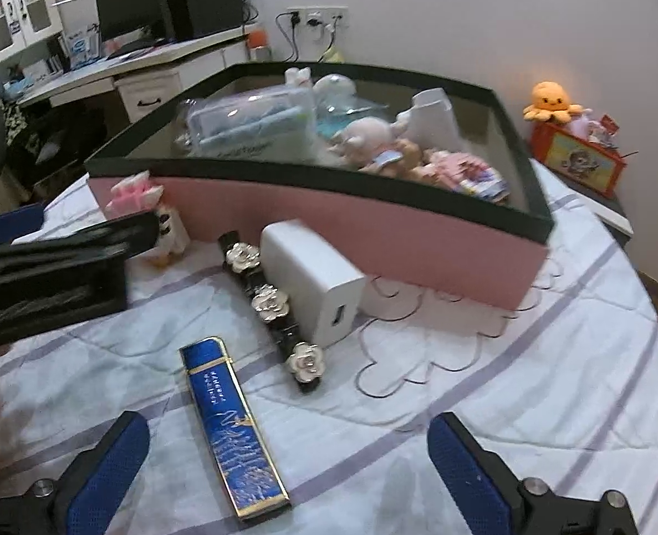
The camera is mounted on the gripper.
[request] how far away is the surface at (96, 297) from the camera in this shot
Answer in millimetres. Just the number.
[reply] 87
[request] Give the depth of the surface at (348, 525) relative to the camera. Answer in millimetres. Just the number.
[reply] 99
[request] Which is at a greater distance from the camera, the surface at (227, 229) or the surface at (275, 262)?
[reply] surface at (227, 229)
[request] which one closer to camera, the surface at (247, 469) or the surface at (436, 378)?
[reply] surface at (247, 469)
[request] Camera-to-surface at (96, 421) range? Answer in millimetres. Just the number.
[reply] 120
